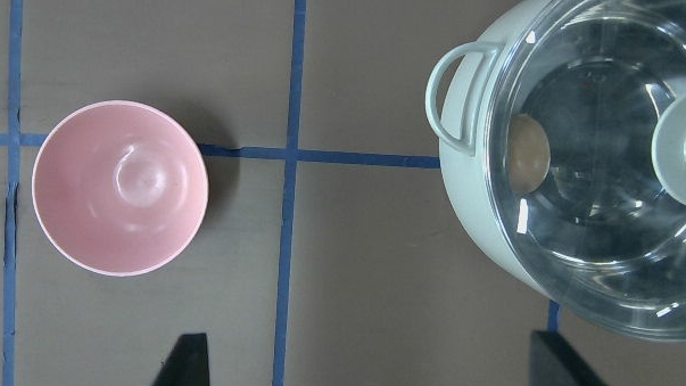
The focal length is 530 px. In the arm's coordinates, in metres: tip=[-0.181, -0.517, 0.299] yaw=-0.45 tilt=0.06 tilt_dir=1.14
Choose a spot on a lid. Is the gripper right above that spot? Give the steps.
Lid: pixel (586, 147)
Where the gripper would land: (340, 204)
Error right in the image ≈ 0.197 m
Error up in the image ≈ 0.050 m
Image right, in the arm's axes = (cos(yaw), sin(yaw)) = (cos(-0.45), sin(-0.45)) = (0.900, -0.435)
Image up, in the arm's axes = (-sin(yaw), cos(yaw)) = (0.435, 0.900)
Move = error right × image right + error up × image up = 0.197 × (0.900, -0.435) + 0.050 × (0.435, 0.900) = (0.199, -0.041) m
Target = tip + move = (-0.181, -0.517) + (0.199, -0.041) = (0.018, -0.558) m
Distance to move = √(0.199² + (-0.041)²) = 0.203 m
Lined up (within 0.02 m)? 0.203 ≥ 0.02, so no
